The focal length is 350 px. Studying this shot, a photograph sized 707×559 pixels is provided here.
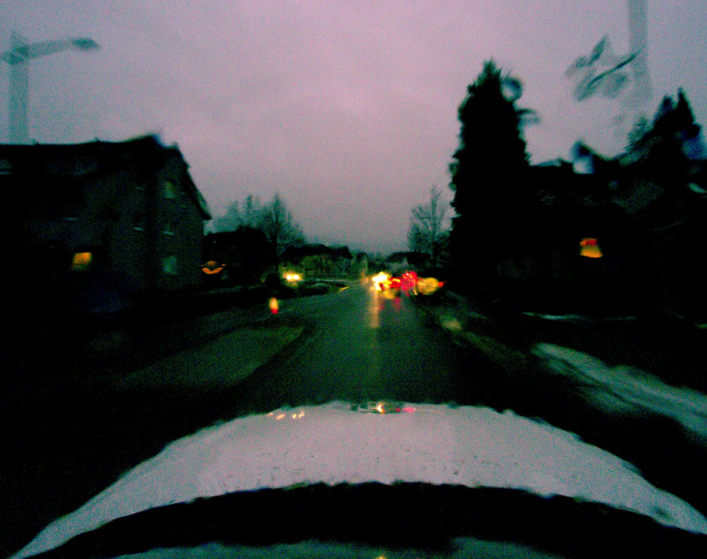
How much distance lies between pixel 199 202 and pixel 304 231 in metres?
9.40

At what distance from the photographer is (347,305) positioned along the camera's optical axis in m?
16.9

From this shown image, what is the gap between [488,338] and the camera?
7562 millimetres

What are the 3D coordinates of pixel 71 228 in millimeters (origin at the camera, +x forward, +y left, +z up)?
(19649, 15275, 2755)

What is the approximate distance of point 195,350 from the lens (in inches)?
280

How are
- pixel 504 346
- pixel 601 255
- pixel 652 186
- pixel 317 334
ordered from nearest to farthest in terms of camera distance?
pixel 504 346 → pixel 317 334 → pixel 601 255 → pixel 652 186

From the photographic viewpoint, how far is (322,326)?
1010 centimetres

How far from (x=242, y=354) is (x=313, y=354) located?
1329 mm

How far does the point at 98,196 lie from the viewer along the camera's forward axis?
20473 millimetres

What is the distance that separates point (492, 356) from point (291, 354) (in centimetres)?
372

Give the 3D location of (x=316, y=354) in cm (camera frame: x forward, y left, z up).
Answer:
(682, 72, -144)

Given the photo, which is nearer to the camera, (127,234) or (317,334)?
(317,334)

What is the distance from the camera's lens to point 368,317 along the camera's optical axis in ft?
38.7

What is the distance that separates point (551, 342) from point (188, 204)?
1186 inches

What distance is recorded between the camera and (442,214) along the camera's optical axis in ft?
58.5

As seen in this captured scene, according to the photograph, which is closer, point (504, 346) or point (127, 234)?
point (504, 346)

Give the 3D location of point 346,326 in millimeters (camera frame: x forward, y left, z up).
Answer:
(9896, 185, -1330)

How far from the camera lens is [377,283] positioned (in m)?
26.6

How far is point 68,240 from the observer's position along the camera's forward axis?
19.7m

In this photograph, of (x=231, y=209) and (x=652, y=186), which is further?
(x=231, y=209)

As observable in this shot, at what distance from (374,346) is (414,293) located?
46.9 feet

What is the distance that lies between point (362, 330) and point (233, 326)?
354cm

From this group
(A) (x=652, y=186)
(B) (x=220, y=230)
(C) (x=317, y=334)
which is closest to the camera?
(C) (x=317, y=334)
